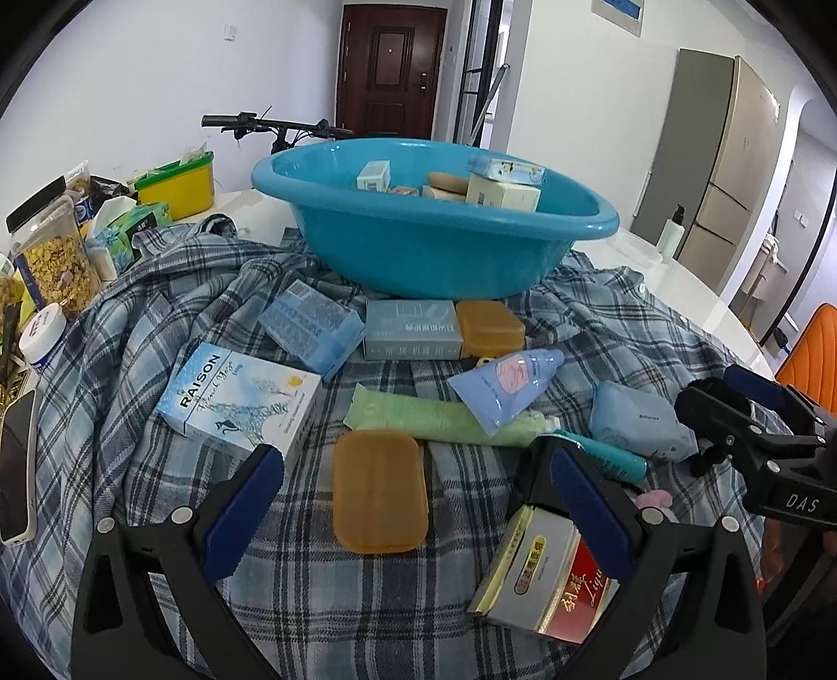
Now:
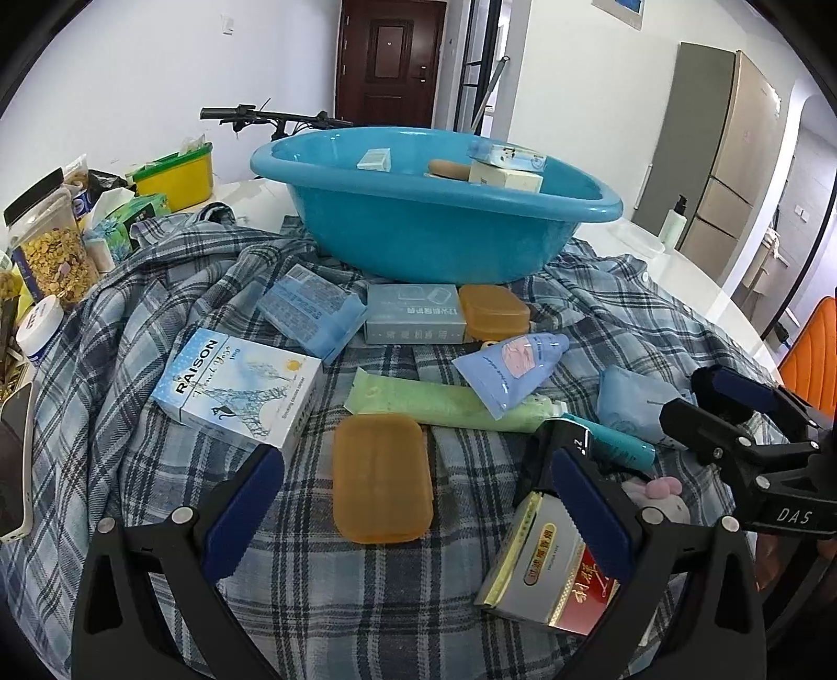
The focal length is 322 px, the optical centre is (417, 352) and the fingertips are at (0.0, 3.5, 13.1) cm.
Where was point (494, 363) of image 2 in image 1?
[489, 381]
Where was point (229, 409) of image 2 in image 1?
[233, 423]
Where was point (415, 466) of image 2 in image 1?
[412, 479]
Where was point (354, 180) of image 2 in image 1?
[353, 200]
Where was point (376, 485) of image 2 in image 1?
[374, 497]
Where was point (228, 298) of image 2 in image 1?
[230, 312]
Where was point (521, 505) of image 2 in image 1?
[513, 517]
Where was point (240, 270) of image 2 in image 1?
[241, 285]
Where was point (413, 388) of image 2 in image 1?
[410, 405]
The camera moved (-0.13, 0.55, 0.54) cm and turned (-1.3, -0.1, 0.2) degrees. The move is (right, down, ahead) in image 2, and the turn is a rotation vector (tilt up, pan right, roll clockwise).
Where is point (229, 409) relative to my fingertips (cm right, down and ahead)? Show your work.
Same point in image 1: (233, 423)
Lens distortion: too large to triangulate
Estimated depth ~ 13.6 cm
Right of the camera ~ -9.2 cm
Down from the camera ~ 2.8 cm
From the fingertips = (right, down, depth) - fingertips = (-9.2, 2.8, 13.6) - (0.0, 3.5, 13.1) = (-9.2, -0.7, 0.5) cm
Would closing now pinch that exact spot? no
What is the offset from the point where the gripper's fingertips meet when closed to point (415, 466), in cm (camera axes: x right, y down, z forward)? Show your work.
Same point in image 1: (412, 479)
Lens distortion: small
With the camera's turn undone = (412, 479) rotated by (1.3, 0.1, -0.2) degrees = (413, 471)
Disparity in y = 471 - 466 = 5 px, too small to triangulate
Estimated depth ~ 13.6 cm
Right of the camera ~ -0.1 cm
Down from the camera ~ 5.0 cm
From the fingertips = (right, down, depth) - fingertips = (-0.1, 5.0, 13.6) - (0.0, 3.5, 13.1) = (-0.1, 1.5, 0.5) cm
Would closing now pinch that exact spot? maybe
